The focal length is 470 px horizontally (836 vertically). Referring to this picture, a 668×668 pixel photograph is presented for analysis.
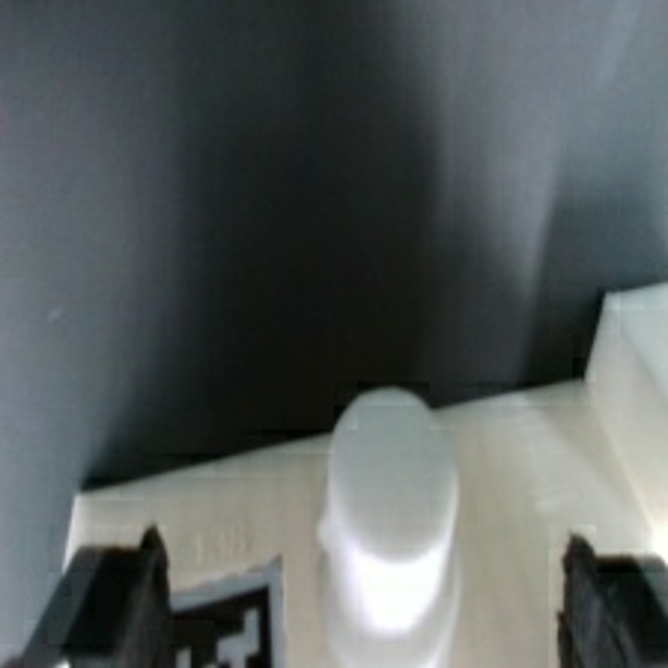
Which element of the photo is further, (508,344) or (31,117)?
(508,344)

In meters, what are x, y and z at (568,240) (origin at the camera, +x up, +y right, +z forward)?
(0.011, 0.051, 0.104)

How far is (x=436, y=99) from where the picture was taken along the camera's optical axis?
0.283 feet

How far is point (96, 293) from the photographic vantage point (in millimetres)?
86

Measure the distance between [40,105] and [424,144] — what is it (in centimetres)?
6.4

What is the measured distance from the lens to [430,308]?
0.103 m

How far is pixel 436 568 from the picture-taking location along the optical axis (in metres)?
0.071

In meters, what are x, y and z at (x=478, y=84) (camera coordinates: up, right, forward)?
(0.025, 0.026, 0.087)

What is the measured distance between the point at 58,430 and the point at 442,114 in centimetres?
8.3

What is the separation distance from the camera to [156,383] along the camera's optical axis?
9.6 centimetres

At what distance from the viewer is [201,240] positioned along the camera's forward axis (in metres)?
0.087

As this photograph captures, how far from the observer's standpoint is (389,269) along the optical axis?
0.098 meters

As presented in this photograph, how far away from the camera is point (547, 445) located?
0.358ft

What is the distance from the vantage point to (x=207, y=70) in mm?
76

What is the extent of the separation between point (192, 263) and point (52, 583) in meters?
0.060

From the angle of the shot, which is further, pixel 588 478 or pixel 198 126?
pixel 588 478

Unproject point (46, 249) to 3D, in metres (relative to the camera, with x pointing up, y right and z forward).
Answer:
(0.008, -0.050, 0.081)

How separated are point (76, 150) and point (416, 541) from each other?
0.064 metres

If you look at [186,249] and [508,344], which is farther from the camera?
[508,344]

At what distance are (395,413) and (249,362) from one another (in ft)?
0.133
